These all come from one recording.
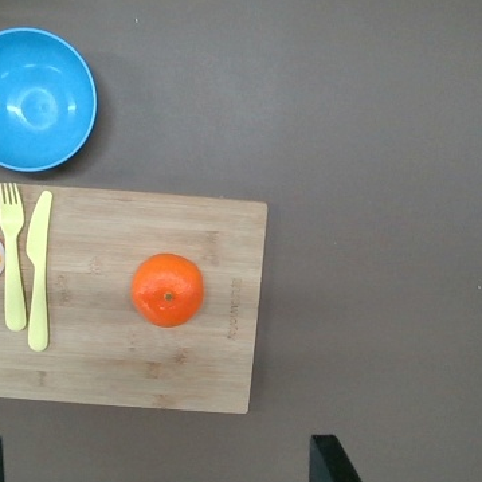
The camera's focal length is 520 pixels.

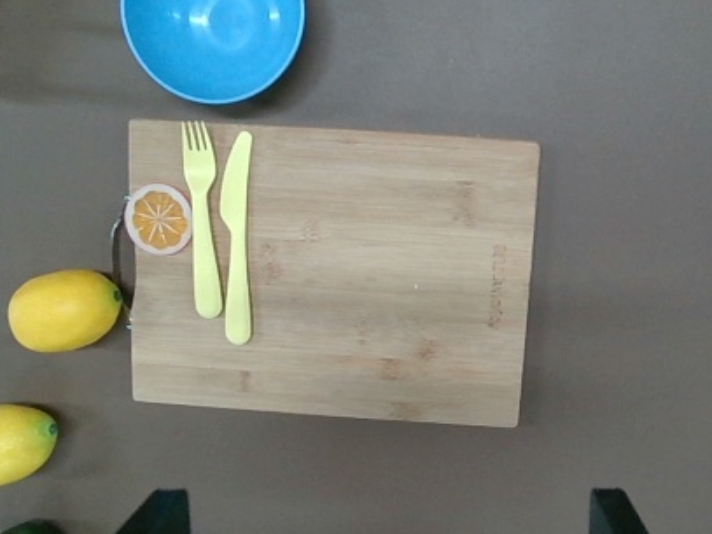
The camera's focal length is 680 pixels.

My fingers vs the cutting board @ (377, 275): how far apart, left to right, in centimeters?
3.7cm left
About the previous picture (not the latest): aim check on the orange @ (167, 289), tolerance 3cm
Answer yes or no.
yes
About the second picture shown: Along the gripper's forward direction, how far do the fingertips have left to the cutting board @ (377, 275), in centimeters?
38.9cm
